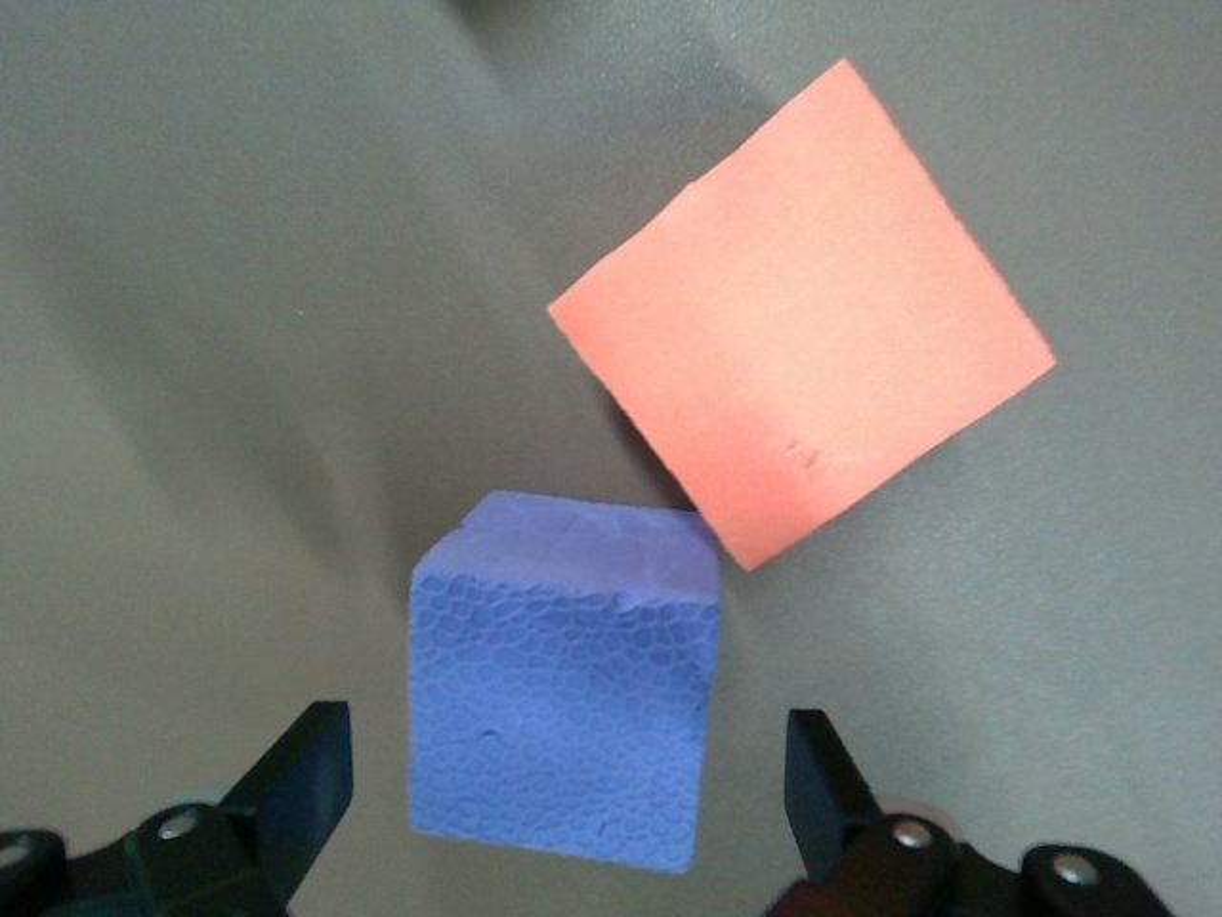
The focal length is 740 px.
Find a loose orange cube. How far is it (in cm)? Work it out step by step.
Pixel: (802, 308)
Edges: (645, 436), (951, 211)
Apparent size = √((951 − 645)² + (436 − 211)²) = 380 px
True size ≈ 6.0 cm
Depth = focal length × true size ÷ apparent size = 740 × 6.0 ÷ 380 = 11.7 cm
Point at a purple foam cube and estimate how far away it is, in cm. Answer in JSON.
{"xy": [568, 705], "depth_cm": 14.1}
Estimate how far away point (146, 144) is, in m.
0.186
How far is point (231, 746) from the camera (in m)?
0.223
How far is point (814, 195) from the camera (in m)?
0.117
